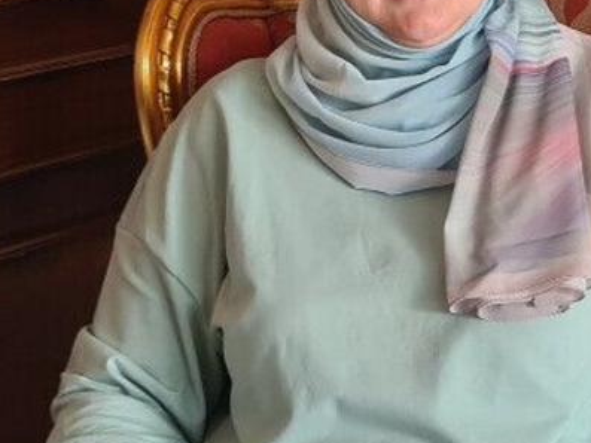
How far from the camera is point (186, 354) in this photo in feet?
5.58

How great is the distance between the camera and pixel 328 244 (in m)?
1.60

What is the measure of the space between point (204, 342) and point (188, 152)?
0.18 m

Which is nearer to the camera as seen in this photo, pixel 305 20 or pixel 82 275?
pixel 305 20

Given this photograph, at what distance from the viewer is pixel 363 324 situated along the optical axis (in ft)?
5.12

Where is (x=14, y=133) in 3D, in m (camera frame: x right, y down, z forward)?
(-0.32, -0.10, 2.06)

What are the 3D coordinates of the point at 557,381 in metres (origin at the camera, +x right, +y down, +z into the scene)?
(0.22, 0.14, 1.53)

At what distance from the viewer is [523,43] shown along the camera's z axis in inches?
63.6

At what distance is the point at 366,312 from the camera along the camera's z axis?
5.12 feet

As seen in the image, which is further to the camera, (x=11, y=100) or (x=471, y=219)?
(x=11, y=100)

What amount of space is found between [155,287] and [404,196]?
26 cm

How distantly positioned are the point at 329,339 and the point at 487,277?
0.50 feet

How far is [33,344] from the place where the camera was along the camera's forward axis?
7.07ft

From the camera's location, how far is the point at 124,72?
86.6 inches

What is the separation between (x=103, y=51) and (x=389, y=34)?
61 cm

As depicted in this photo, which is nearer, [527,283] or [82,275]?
[527,283]

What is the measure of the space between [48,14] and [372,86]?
1.95 feet

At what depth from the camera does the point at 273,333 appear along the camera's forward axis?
1.59 meters

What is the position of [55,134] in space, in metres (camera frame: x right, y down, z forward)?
(-0.28, -0.10, 2.11)

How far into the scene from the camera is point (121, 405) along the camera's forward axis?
167 cm

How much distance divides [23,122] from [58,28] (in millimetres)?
118
